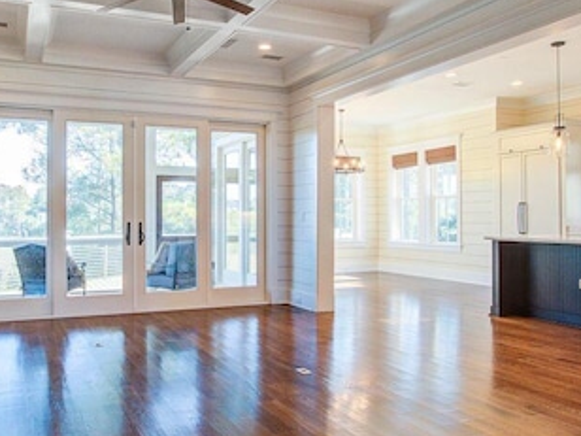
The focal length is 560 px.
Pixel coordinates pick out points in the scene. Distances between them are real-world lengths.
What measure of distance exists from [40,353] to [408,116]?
844 centimetres

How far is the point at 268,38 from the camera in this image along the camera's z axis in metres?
5.79

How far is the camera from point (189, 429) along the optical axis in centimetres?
299

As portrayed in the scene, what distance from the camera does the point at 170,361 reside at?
14.3 ft

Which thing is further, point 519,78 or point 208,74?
point 519,78

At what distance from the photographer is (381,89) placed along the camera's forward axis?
6.13 meters

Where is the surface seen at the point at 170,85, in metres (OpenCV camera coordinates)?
(-1.49, -1.62, 6.66)

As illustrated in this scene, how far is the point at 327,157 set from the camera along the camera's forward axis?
6.98m

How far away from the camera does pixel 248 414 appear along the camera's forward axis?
326 centimetres

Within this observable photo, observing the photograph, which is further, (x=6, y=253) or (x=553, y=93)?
(x=553, y=93)

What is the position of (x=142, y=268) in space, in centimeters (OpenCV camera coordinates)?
(-180, 61, 652)

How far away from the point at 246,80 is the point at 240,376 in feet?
13.7

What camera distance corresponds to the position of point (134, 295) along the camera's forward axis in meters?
6.48

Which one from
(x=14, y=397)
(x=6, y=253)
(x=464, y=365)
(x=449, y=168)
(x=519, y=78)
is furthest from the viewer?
(x=449, y=168)

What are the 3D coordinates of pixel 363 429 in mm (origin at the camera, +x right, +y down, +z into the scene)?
(377, 1146, 3092)

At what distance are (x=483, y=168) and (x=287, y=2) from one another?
5.97m

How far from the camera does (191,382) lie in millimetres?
3833

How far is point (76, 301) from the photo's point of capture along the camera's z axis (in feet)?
20.2

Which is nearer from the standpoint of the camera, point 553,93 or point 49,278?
point 49,278

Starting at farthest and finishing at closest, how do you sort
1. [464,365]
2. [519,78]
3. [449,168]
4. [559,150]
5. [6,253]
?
[449,168], [519,78], [559,150], [6,253], [464,365]

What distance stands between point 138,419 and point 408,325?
3615 millimetres

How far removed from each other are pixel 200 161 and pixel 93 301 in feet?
7.01

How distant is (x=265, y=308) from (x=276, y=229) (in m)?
1.07
